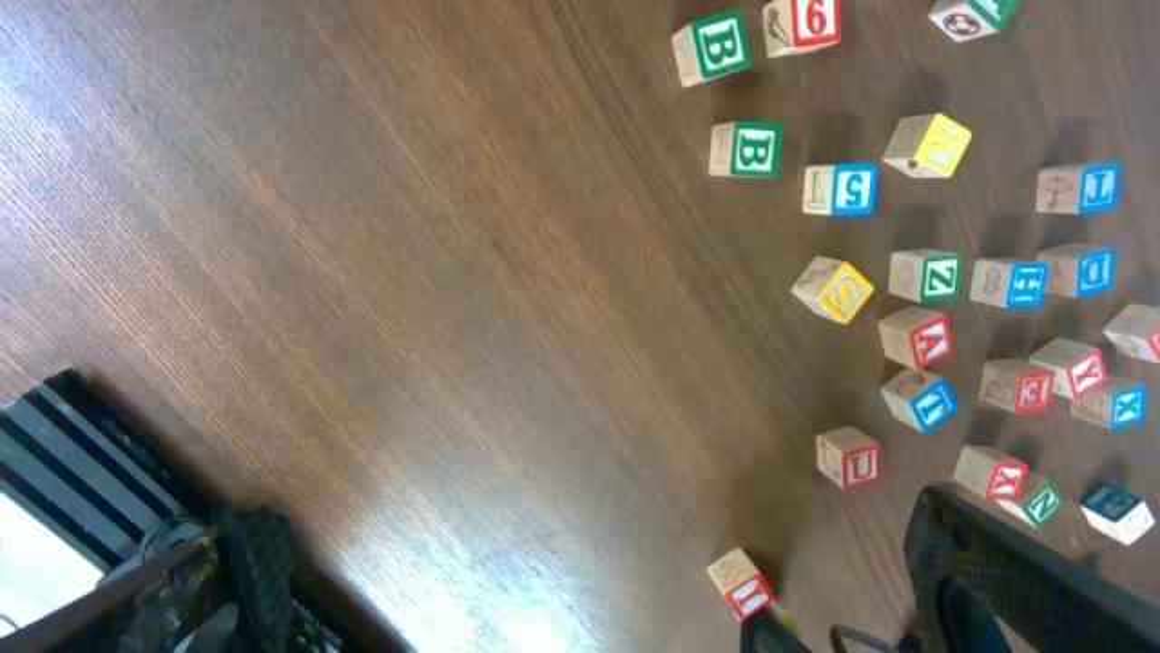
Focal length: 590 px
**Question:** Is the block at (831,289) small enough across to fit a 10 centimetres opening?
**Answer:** yes

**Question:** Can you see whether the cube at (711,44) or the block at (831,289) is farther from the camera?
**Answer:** the block

